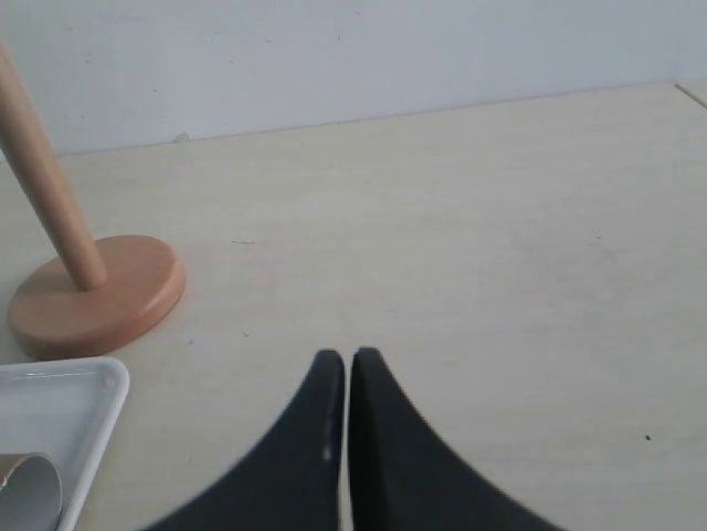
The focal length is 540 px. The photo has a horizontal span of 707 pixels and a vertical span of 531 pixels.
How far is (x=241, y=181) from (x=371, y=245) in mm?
191

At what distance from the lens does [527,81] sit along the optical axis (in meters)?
0.63

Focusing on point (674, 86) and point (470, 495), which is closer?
point (470, 495)

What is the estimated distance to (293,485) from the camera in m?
0.07

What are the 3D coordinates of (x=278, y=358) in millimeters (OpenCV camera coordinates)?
(-48, 77, 361)

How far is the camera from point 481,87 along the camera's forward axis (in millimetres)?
634

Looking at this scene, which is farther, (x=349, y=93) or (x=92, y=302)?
(x=349, y=93)

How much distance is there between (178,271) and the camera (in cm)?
42.7

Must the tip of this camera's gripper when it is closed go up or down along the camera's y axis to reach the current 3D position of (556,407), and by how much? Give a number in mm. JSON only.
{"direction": "down", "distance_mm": 59}

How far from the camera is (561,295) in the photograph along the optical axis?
1.226ft

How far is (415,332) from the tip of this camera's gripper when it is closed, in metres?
0.25

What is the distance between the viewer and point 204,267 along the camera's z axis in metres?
0.46

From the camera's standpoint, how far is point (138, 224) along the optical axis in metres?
0.53

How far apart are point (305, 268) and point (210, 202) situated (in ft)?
0.53

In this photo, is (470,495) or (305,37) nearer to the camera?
(470,495)

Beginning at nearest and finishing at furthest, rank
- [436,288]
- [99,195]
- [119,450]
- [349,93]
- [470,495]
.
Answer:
[470,495]
[119,450]
[436,288]
[99,195]
[349,93]

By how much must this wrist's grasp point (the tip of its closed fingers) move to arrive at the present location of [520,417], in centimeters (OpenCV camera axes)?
(9.3, 6.4, 18.2)

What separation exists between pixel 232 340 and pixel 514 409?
191mm

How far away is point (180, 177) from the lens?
1.960 feet

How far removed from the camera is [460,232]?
1.470 ft

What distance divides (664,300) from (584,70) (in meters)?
0.36

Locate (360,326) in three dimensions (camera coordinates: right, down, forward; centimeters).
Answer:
(0.6, 5.8, 37.5)

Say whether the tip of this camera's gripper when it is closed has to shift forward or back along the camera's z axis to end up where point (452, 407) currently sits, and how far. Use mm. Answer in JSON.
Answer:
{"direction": "forward", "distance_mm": 192}

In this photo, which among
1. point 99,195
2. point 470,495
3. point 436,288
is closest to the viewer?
point 470,495

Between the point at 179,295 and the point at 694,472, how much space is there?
0.34 metres

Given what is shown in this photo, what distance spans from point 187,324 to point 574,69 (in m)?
0.50

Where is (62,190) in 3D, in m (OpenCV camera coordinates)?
(-0.197, -0.035, 0.374)
